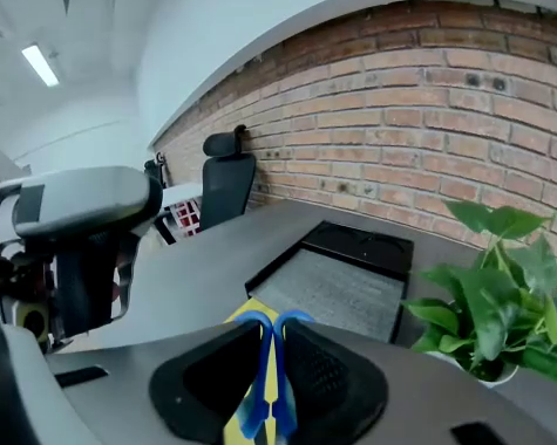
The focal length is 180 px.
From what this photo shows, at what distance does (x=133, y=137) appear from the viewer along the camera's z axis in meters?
2.677

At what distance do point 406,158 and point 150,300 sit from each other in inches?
28.72

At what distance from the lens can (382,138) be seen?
45.8 cm

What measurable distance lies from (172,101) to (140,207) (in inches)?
65.34

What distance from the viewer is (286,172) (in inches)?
30.71

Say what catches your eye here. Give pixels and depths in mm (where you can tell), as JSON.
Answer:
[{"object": "potted green plant", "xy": [513, 285]}, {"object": "black office chair", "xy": [226, 184], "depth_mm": 899}, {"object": "black tray", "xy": [337, 278], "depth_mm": 251}]

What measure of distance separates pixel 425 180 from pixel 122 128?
4.283m

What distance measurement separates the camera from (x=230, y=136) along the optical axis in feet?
2.747

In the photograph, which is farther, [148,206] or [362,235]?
[362,235]

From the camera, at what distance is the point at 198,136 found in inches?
51.70

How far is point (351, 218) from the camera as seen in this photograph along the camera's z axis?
0.575 m

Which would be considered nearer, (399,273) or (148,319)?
(399,273)

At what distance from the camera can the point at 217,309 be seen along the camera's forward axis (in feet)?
0.934

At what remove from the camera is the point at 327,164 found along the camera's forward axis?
24.56 inches

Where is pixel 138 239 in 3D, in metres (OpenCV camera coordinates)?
(-0.094, 0.010, 0.100)

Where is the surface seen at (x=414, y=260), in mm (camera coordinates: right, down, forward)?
(309, 82, 342)

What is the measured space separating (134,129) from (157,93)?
2.005 m

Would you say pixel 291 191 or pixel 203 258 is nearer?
pixel 203 258
